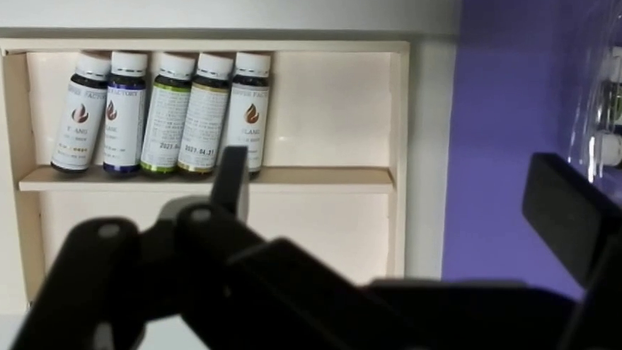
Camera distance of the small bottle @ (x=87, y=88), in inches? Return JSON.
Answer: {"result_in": 13.0}
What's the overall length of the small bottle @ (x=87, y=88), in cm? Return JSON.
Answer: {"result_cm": 7.9}
